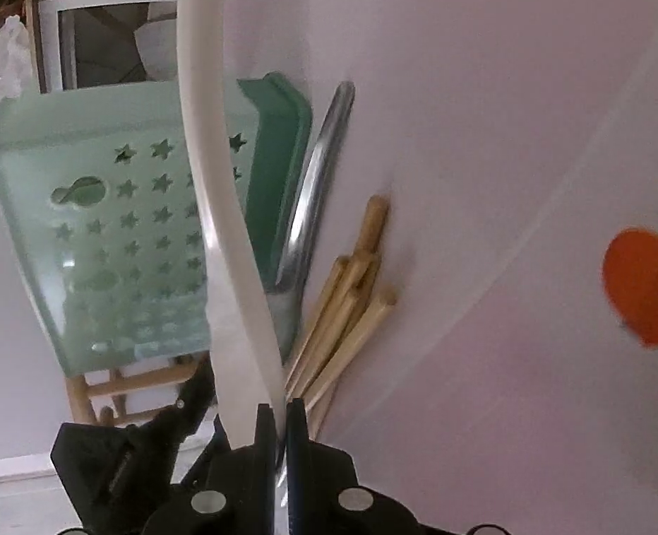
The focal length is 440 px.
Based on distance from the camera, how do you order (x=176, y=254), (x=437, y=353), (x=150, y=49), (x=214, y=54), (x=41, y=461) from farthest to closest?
(x=41, y=461), (x=150, y=49), (x=176, y=254), (x=437, y=353), (x=214, y=54)

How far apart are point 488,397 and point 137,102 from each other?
0.172 m

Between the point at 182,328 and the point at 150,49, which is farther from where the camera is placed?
the point at 150,49

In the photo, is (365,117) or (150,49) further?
(150,49)

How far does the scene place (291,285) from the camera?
214 mm

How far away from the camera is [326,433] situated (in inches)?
8.09

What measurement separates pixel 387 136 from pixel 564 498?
0.114 metres

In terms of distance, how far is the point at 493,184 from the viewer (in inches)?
3.89

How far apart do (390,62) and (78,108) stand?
0.126 m

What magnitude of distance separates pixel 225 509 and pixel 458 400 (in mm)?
74

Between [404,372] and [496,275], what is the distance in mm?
55

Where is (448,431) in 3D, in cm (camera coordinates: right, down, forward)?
(3.7, 4.9, 12.2)

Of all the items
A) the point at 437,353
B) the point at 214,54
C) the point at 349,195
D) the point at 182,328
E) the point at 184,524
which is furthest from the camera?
the point at 182,328

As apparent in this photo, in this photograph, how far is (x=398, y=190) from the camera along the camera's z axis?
0.440 ft

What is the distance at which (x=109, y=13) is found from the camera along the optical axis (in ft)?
4.577

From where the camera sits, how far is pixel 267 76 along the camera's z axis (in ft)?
0.681

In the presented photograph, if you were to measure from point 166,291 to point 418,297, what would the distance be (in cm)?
13.6

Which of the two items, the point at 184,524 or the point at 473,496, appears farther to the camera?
the point at 473,496

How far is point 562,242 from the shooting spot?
83 millimetres

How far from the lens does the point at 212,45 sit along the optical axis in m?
0.092

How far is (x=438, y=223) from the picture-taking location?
119mm

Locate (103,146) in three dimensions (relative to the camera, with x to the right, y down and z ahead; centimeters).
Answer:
(-8.2, -4.7, 14.2)

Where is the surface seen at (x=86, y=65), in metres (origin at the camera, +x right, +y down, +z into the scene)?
(-1.047, -0.946, 1.586)
